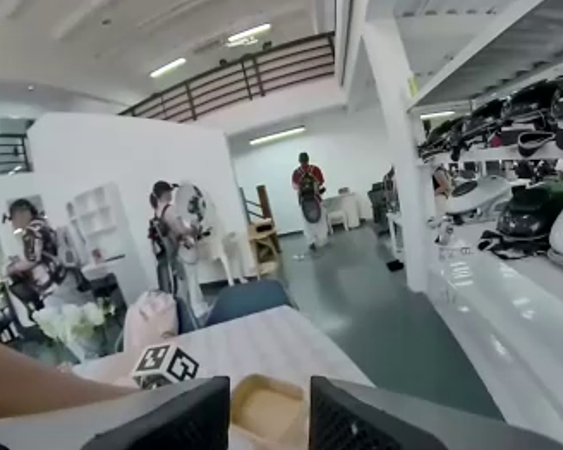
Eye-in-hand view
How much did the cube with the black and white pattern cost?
I can't tell from the photo how much the patterned cube cost.
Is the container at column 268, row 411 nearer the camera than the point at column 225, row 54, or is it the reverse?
the container at column 268, row 411
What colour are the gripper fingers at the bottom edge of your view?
The gripper fingers are black.
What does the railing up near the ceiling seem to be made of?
The railing seems to be made of metal.
